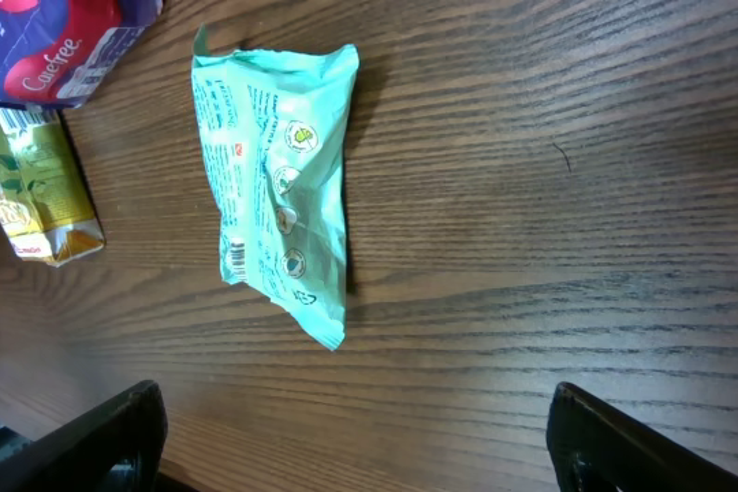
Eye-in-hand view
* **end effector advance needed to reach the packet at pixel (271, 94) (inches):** 3.7
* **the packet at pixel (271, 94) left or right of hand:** left
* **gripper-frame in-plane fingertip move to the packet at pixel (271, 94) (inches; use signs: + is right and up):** (-1.2, 2.1)
